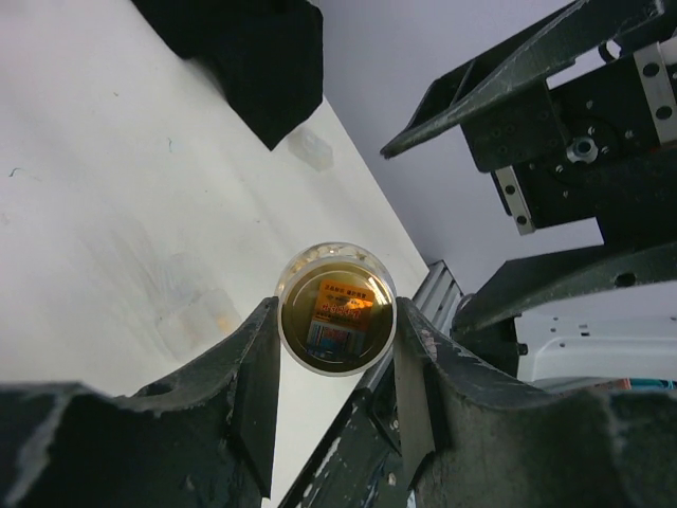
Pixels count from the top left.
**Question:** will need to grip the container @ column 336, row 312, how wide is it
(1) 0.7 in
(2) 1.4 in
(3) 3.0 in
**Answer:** (2)

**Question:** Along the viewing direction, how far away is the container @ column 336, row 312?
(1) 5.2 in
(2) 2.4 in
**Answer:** (1)

